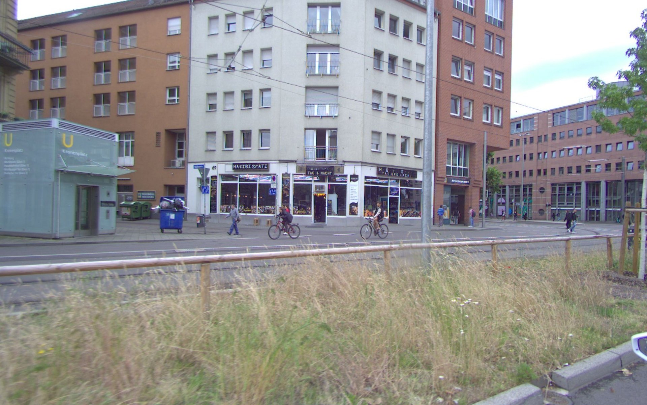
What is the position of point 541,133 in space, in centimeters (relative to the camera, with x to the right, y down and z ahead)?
(4204, -1338, 6464)

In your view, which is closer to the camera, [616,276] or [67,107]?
[616,276]

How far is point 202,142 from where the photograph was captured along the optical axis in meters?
26.4

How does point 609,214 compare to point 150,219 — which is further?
point 609,214

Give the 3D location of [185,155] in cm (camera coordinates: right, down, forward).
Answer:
(-1139, -388, 2694)

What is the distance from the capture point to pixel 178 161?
2862 centimetres

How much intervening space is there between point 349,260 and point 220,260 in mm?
3996

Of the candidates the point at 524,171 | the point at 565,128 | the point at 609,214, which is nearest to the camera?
the point at 609,214

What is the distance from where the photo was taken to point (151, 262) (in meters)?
7.75

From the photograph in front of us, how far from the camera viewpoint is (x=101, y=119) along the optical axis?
29.5 meters

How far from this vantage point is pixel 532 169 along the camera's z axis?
215 feet

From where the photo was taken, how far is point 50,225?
42.3ft

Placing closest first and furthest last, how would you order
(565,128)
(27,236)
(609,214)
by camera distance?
(27,236)
(609,214)
(565,128)

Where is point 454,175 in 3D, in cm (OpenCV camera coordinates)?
(1166, -255, 3007)

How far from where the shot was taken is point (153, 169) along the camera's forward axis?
27895 mm

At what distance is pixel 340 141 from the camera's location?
78.9ft

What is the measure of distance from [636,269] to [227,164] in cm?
2374

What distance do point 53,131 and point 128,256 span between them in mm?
7937

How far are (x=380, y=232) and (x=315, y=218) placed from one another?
10.2m

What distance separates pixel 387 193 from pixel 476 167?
35.1ft

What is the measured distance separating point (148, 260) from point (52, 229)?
7994 millimetres

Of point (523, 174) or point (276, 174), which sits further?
point (523, 174)

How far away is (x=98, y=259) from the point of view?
8019 mm
